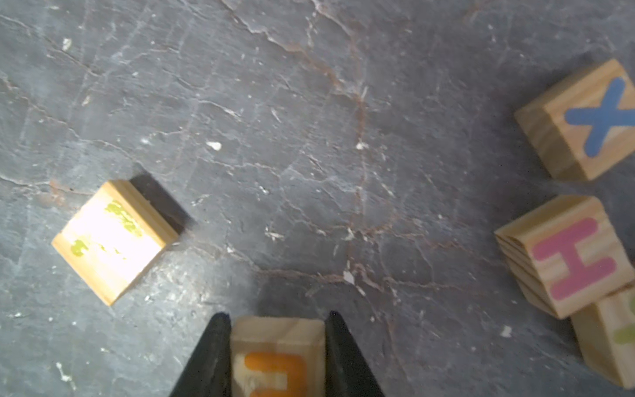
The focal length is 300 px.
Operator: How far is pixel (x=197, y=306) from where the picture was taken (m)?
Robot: 0.115 m, roughly.
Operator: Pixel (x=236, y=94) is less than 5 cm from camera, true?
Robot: No
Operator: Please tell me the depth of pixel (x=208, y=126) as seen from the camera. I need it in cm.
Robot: Around 11.0 cm.
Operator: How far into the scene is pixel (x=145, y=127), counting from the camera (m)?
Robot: Close to 0.107 m.
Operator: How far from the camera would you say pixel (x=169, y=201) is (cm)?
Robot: Around 11.0 cm.
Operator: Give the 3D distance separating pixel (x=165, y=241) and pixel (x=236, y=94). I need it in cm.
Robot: That's roughly 5.8 cm.
